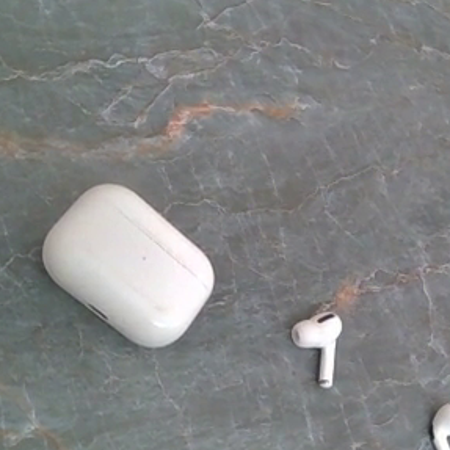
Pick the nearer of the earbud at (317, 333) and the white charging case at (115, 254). The white charging case sits closer.
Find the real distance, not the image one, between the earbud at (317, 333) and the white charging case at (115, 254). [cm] The distance is about 9.8cm.
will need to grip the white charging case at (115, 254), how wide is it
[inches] I'd estimate 2.3in.
